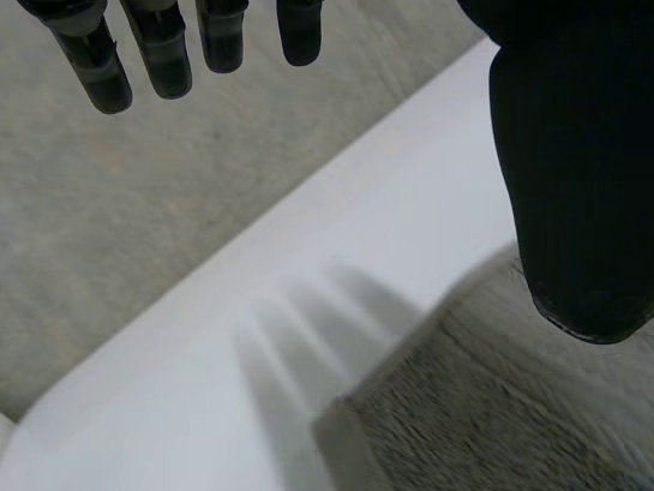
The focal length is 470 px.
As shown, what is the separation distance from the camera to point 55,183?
46.1 cm

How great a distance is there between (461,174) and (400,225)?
60 millimetres

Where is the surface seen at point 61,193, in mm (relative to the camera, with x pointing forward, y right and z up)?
(466, -267, 52)

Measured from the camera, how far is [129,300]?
51.0cm

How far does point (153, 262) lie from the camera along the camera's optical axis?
0.511m

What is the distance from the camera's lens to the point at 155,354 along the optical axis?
40.4cm

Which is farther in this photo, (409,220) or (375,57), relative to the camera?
(375,57)

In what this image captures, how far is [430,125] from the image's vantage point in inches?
17.94

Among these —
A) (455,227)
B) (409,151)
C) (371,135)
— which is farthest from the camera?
(371,135)

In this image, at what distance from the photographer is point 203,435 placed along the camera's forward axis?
0.273 metres

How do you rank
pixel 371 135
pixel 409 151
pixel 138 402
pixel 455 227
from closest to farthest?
pixel 455 227 → pixel 138 402 → pixel 409 151 → pixel 371 135

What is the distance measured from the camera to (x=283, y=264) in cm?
39.6

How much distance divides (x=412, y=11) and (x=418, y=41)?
34mm

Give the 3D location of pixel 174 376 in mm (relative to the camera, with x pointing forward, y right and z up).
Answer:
(350, -114, -98)

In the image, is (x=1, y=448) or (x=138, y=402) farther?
(x=1, y=448)

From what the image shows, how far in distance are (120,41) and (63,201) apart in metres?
0.169

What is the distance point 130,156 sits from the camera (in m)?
0.480

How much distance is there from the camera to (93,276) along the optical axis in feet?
1.617

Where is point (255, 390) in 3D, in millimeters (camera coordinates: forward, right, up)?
(279, -43, -86)

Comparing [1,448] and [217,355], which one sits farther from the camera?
[1,448]

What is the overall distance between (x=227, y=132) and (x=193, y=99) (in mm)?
48

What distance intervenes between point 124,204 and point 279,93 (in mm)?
206

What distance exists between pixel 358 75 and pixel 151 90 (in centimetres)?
23.0
